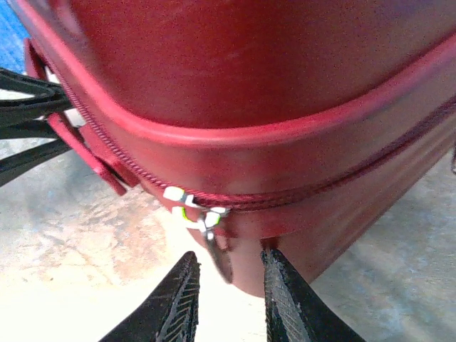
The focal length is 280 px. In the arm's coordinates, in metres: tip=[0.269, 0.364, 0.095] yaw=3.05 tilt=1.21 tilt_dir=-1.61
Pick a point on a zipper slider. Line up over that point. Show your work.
Zipper slider: at (203, 217)
Where the gripper would land: (232, 264)
Error right in the picture ≈ -0.006 m
Error up in the picture ≈ 0.006 m
Picture right, in the arm's axes = (cos(yaw), sin(yaw)) = (cos(3.05), sin(3.05)) = (-0.996, 0.091)
Picture up, in the arm's axes = (-sin(yaw), cos(yaw)) = (-0.091, -0.996)
Move = error right * picture right + error up * picture up = -0.006 * (-0.996, 0.091) + 0.006 * (-0.091, -0.996) = (0.005, -0.007) m
Target = tip + move = (0.269, 0.364) + (0.005, -0.007) = (0.274, 0.357) m
Length of the move = sqrt(0.005^2 + (-0.007)^2) = 0.009 m
Already lined up (within 0.02 m)? 0.009 < 0.02, so yes
